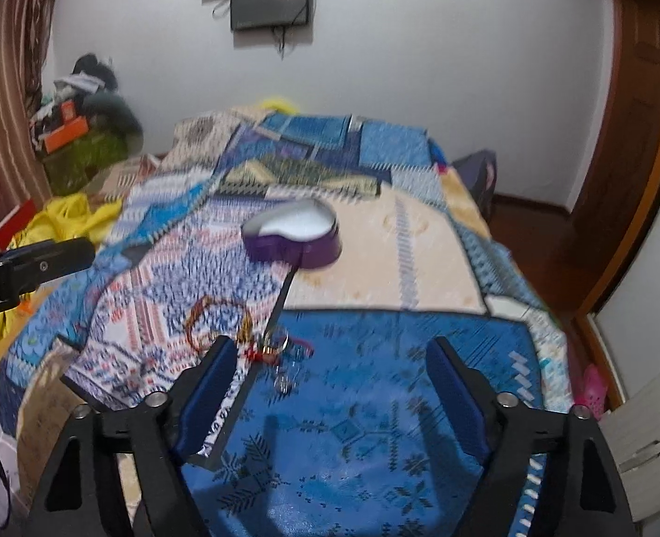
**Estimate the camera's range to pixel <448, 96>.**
123.0 centimeters

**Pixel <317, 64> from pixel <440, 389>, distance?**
152.2 centimeters

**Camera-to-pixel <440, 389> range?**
9.6 centimeters

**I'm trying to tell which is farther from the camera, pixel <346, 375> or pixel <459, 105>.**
pixel <459, 105>

